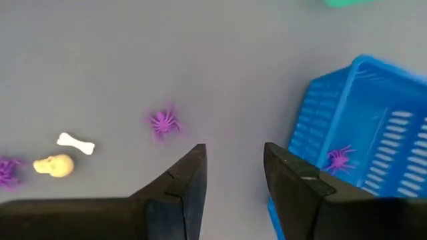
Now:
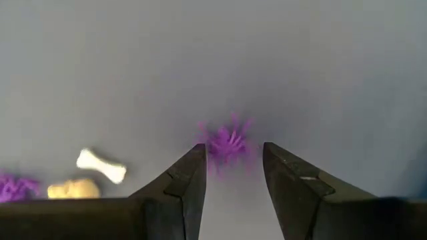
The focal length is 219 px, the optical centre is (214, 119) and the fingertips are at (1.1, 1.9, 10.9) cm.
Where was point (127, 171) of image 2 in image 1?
[96, 146]
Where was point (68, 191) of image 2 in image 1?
[51, 164]
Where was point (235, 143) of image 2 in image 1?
[168, 121]
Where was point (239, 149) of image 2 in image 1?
[170, 125]
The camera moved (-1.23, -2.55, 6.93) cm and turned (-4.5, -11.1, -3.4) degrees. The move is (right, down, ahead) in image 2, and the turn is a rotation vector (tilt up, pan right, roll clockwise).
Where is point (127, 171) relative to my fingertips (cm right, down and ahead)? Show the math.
Match in image 1: (96, 146)
Lens distortion: small
With the camera's turn undone = (96, 146) rotated by (4.5, 11.1, 3.4) degrees = (146, 122)
Parallax in y = 122 - 171 = -49 px
Pixels from centre = 122 - 119 = 3 px
Depth = (focal length * move down - pixels from centre * move ahead) / parallax = (219 * (-2.55) - 3 * 6.93) / (-49) = (-558.45 - 20.79) / (-49) = -579.24 / (-49) = 11.8 cm
Right of the camera = (x - centre x) * depth / focal length = (127 - 214) * 11.8 / 219 = -4.7 cm
Down from the camera = (y - centre y) * depth / focal length = (171 - 119) * 11.8 / 219 = 2.8 cm
Offset = (right, down, depth) - fingertips = (-4.7, 2.8, 11.8) - (1.1, 1.9, 10.9) = (-5.8, 0.9, 0.9) cm
Would closing now pinch that exact spot? no
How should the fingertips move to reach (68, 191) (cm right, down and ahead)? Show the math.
Match in image 1: (51, 164)
Lens distortion: small
With the camera's turn undone = (51, 164) rotated by (4.5, 11.1, 3.4) degrees = (109, 135)
Parallax in y = 135 - 191 = -56 px
Pixels from centre = 135 - 119 = 16 px
Depth = (focal length * move down - pixels from centre * move ahead) / parallax = (219 * (-2.55) - 16 * 6.93) / (-56) = (-558.45 - 110.88) / (-56) = -669.33 / (-56) = 12.0 cm
Right of the camera = (x - centre x) * depth / focal length = (68 - 214) * 12.0 / 219 = -8.0 cm
Down from the camera = (y - centre y) * depth / focal length = (191 - 119) * 12.0 / 219 = 3.9 cm
Offset = (right, down, depth) - fingertips = (-8.0, 3.9, 12.0) - (1.1, 1.9, 10.9) = (-9.1, 2.0, 1.1) cm
Would closing now pinch that exact spot? no
